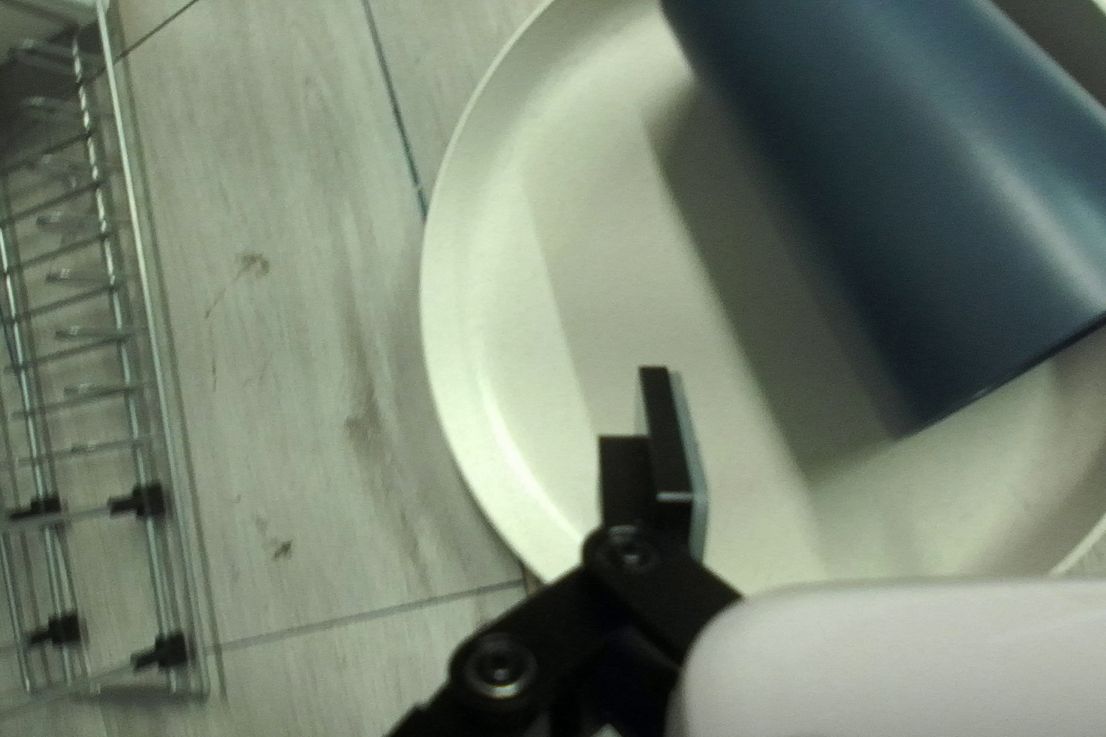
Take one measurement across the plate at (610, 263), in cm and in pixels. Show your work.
Physical size ≈ 25.7 cm
Edge pixels: (431, 206), (1090, 539)
Size in the image = sqrt((1090 - 431)^2 + (539 - 206)^2) = 738 px
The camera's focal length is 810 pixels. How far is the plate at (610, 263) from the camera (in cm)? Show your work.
Distance = focal length * physical size / size in the image = 810 * 25.7 / 738 = 28.2 cm
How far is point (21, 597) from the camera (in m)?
0.503
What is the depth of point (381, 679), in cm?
37.6
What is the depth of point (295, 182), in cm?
37.3
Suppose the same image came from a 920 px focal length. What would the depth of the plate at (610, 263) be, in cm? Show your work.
Distance = focal length * physical size / size in the image = 920 * 25.7 / 738 = 32.0 cm
